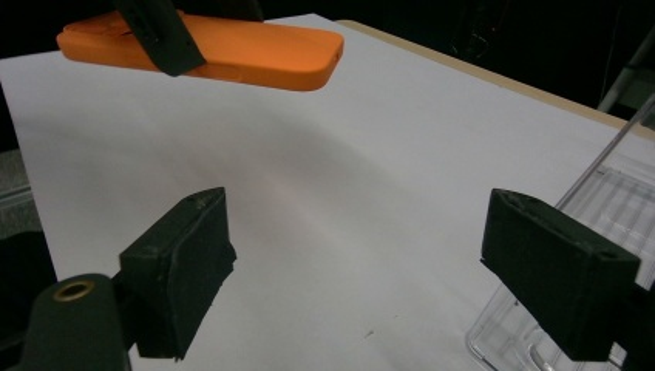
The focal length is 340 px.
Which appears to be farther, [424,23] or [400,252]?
[424,23]

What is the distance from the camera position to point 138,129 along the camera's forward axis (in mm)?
318

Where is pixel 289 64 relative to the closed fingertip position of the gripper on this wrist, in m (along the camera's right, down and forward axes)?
(-0.027, -0.065, 0.051)

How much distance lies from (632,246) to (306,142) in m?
0.261

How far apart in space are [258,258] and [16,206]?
1153 mm

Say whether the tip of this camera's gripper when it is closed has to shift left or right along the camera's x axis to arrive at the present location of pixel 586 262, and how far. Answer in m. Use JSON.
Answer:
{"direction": "right", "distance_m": 0.041}

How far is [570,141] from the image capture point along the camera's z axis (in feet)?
1.131

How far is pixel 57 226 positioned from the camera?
8.81 inches

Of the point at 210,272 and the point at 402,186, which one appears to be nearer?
the point at 210,272

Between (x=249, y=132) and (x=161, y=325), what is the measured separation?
275mm

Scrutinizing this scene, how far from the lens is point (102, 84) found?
15.15 inches

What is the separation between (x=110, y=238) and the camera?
0.715 feet

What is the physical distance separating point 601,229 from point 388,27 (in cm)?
159.2

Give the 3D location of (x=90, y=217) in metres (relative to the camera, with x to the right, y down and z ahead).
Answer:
(-0.164, 0.022, 0.232)

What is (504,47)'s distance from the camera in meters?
1.791

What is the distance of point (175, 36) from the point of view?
15.2 cm

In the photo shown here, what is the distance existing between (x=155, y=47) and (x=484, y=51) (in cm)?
213.4

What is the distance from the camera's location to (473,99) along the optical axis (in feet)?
1.334

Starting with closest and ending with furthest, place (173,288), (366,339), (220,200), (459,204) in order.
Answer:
1. (173,288)
2. (220,200)
3. (366,339)
4. (459,204)

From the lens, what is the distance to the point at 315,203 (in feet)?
0.835

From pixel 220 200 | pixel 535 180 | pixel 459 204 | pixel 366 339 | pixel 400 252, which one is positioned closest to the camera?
pixel 220 200

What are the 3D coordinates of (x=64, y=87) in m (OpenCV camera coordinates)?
(-0.294, -0.109, 0.373)

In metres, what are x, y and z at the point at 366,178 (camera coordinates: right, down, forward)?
(0.033, -0.005, 0.281)

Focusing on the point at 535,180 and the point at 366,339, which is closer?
the point at 366,339

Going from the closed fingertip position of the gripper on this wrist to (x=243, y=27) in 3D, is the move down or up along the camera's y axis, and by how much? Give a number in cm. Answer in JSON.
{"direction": "up", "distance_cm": 10.3}

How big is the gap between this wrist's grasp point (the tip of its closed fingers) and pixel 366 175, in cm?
17.3

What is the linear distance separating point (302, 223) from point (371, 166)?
0.090 meters
